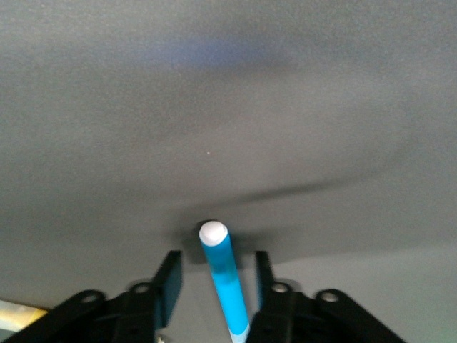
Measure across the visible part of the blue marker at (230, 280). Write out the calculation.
Physical span ≈ 1.6 cm
Opposite edges: (214, 285), (239, 278)
Apparent span = √((239 − 214)² + (285 − 278)²) = 26 px
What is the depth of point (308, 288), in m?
0.18
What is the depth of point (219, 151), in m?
0.12
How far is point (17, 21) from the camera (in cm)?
9.5
